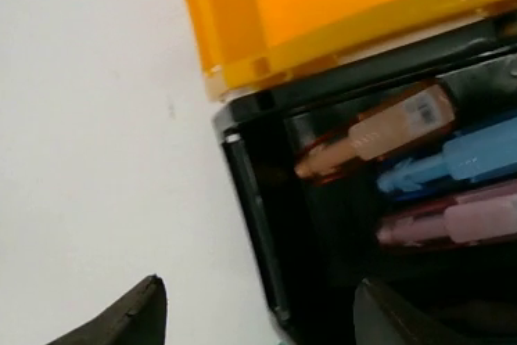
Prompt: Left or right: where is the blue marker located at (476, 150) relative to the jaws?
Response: right

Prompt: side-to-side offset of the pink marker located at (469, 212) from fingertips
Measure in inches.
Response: right by 3.7

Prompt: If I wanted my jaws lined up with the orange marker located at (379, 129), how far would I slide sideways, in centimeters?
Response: right by 5.5

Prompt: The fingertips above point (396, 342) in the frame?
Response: yes

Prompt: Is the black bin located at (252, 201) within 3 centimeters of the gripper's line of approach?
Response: no

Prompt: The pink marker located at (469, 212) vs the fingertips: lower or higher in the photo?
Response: higher

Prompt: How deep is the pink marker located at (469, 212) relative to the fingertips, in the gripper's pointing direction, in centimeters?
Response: 7.9

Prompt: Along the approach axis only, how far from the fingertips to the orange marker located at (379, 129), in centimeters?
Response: 11.4

